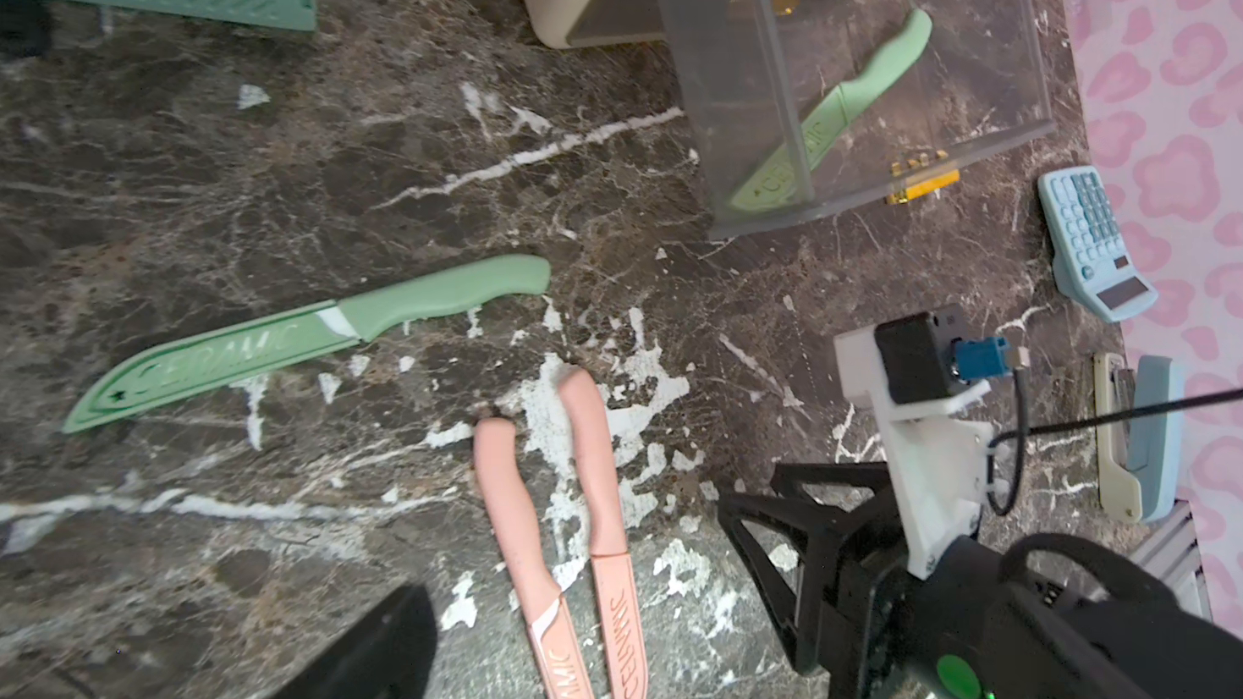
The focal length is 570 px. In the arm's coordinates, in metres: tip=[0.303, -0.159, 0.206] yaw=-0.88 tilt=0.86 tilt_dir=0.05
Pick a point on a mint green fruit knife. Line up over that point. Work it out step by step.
Mint green fruit knife: pixel (210, 361)
Spot straight below the gripper: (459, 486)
Offset right in the picture ≈ -0.089 m
Offset up in the picture ≈ 0.048 m
Picture right, in the arm's axes = (cos(yaw), sin(yaw)) = (cos(-0.88), sin(-0.88)) = (0.637, -0.771)
Picture up, in the arm's axes = (-sin(yaw), cos(yaw)) = (0.771, 0.637)
Move = offset right · picture right + offset up · picture up = -0.089 · (0.637, -0.771) + 0.048 · (0.771, 0.637) = (-0.020, 0.099) m
New position = tip + move = (0.303, -0.159) + (-0.020, 0.099) = (0.283, -0.060) m
Distance to move = √((-0.020)² + 0.099²) = 0.101 m
Lined up already (within 0.02 m)? 0.101 ≥ 0.02, so no
